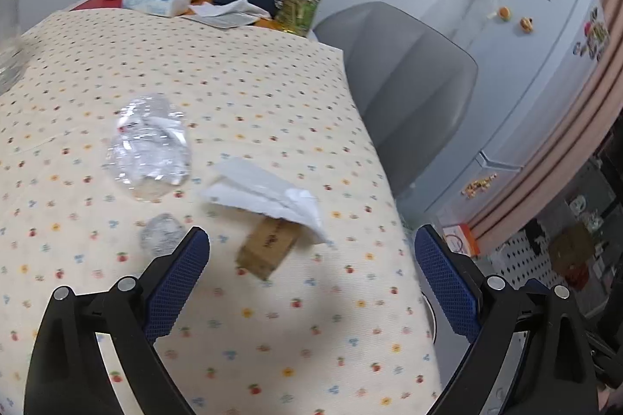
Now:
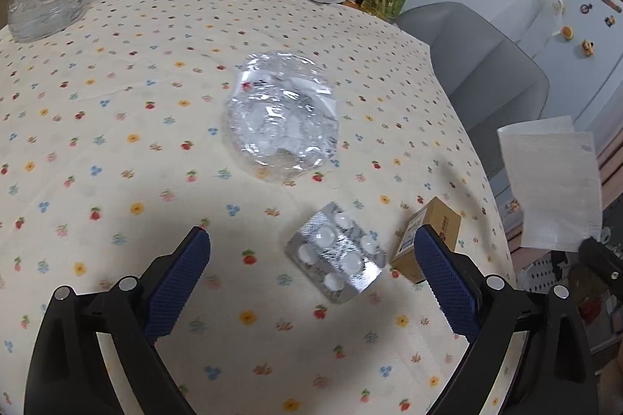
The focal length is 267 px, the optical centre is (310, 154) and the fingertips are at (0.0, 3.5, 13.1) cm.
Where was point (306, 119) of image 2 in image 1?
[164, 149]
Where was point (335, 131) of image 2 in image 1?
[187, 156]
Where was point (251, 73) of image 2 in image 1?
[126, 117]
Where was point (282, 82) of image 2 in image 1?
[147, 121]
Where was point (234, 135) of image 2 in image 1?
[117, 168]
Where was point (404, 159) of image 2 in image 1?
[271, 169]
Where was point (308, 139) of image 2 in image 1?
[165, 165]
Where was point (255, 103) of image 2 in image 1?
[128, 142]
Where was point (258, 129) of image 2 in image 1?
[130, 162]
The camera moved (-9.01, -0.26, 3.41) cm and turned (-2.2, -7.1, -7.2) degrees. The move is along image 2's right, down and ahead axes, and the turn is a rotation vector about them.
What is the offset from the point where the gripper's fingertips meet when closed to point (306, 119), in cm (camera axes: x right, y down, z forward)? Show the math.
Match in image 1: (164, 149)
Lens distortion: too large to triangulate
Depth ~ 17.0 cm
Right of the camera = (x - centre x) * depth / focal length = (306 - 310) * 17.0 / 267 = -0.3 cm
Down from the camera = (y - centre y) * depth / focal length = (119 - 154) * 17.0 / 267 = -2.2 cm
Offset = (right, down, depth) - fingertips = (-0.3, -2.2, 17.0) - (0.0, 3.5, 13.1) = (-0.3, -5.7, 3.9) cm
If I closed now, would that point be between the fingertips? no
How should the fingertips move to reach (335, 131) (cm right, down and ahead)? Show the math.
Match in image 1: (187, 156)
Lens distortion: too large to triangulate
Depth ~ 17.6 cm
Right of the camera = (x - centre x) * depth / focal length = (335 - 310) * 17.6 / 267 = 1.6 cm
Down from the camera = (y - centre y) * depth / focal length = (131 - 154) * 17.6 / 267 = -1.5 cm
Offset = (right, down, depth) - fingertips = (1.6, -1.5, 17.6) - (0.0, 3.5, 13.1) = (1.6, -5.0, 4.5) cm
If I closed now, would that point be between the fingertips? no
